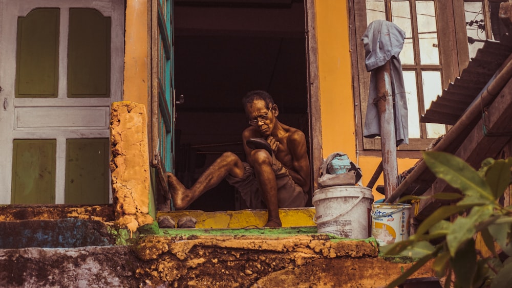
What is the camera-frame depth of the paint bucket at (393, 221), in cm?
420.3
